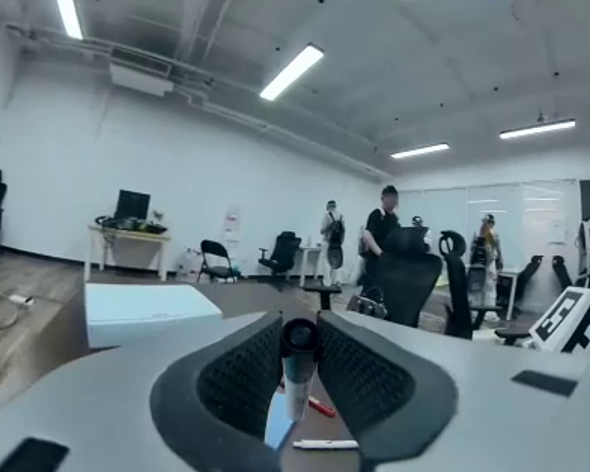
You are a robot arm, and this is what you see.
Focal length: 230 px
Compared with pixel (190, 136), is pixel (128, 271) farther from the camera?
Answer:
Nope
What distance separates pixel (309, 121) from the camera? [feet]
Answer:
14.1 ft
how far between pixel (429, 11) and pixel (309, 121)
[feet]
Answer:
9.7 ft
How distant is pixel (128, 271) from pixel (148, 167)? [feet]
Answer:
5.3 ft
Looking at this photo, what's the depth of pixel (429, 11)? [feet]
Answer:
5.5 ft
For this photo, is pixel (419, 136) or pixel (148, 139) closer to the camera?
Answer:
Pixel (148, 139)
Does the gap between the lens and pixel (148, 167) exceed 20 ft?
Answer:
Nope
